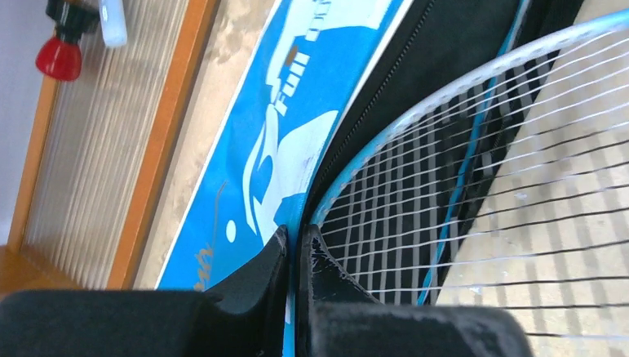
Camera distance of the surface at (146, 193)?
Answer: 32.8 cm
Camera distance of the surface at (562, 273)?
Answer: 22.1 cm
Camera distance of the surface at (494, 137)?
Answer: 23.8 cm
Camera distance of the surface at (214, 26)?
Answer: 31.4 cm
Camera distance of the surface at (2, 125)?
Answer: 36.8 cm
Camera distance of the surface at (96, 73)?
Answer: 36.8 cm
